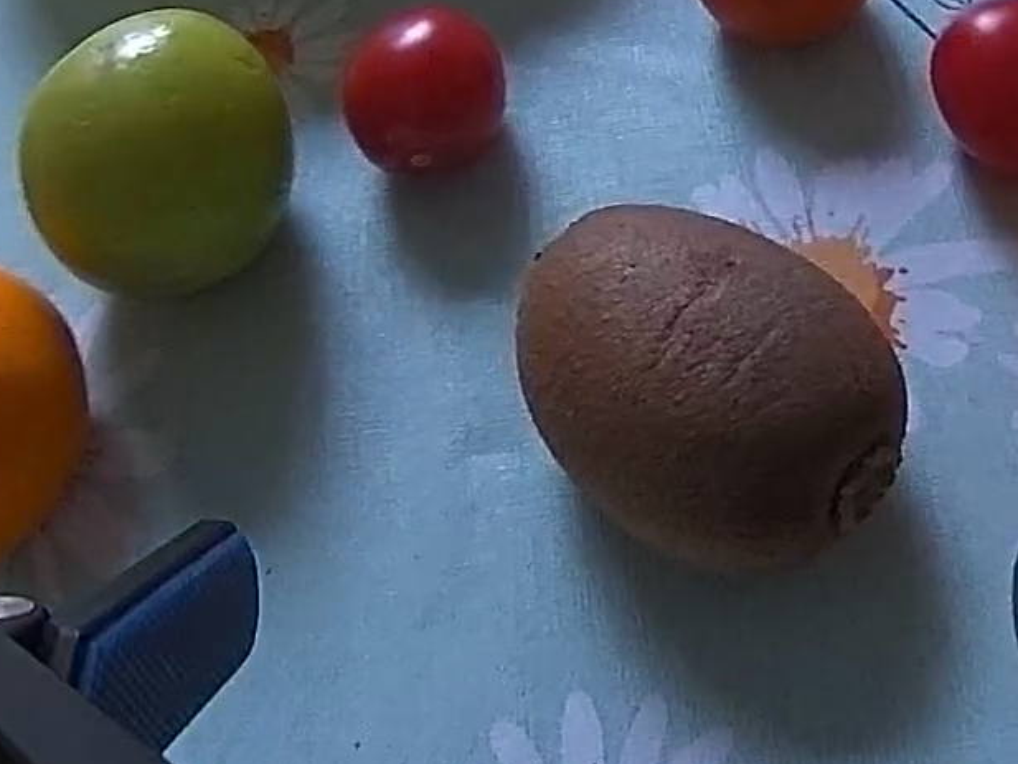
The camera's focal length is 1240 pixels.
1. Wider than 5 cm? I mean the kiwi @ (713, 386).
yes
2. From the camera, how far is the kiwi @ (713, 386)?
17.3 cm
